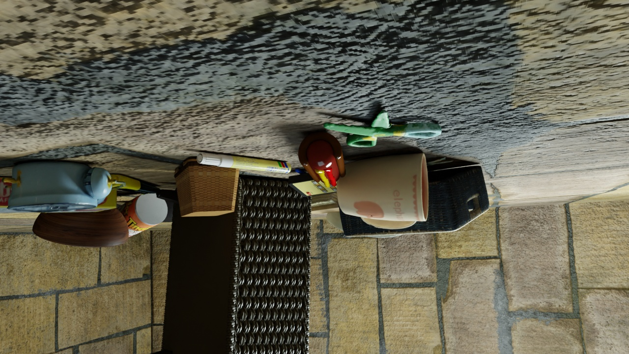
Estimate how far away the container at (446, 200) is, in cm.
69.1
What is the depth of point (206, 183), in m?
0.53
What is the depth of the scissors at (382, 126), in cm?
39.3
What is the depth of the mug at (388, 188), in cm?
56.9
